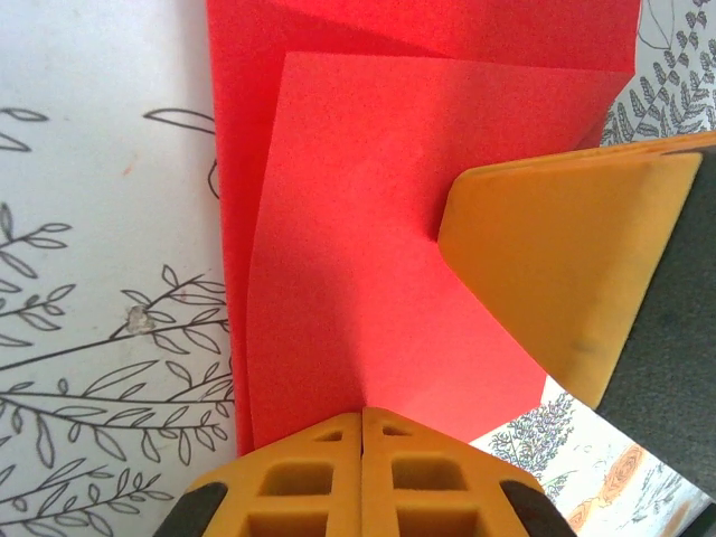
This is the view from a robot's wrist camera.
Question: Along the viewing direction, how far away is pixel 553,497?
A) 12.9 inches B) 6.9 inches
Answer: B) 6.9 inches

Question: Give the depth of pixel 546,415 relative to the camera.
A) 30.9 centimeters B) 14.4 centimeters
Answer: B) 14.4 centimeters

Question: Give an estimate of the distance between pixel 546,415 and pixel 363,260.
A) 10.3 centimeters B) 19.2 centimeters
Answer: A) 10.3 centimeters

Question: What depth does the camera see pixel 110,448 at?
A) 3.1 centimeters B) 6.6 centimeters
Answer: B) 6.6 centimeters

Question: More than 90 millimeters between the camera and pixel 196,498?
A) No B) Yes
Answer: A) No

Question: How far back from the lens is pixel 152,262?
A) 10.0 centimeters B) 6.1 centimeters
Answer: B) 6.1 centimeters

